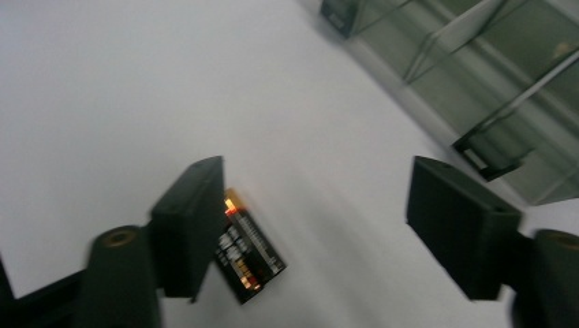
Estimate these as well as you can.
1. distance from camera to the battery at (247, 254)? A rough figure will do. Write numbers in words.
One hundred forty millimetres.
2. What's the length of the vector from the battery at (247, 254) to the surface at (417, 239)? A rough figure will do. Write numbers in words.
Eighty-seven millimetres.
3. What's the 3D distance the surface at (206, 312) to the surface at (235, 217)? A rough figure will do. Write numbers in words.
Forty-eight millimetres.
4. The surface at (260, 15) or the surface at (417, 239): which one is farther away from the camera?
The surface at (260, 15).
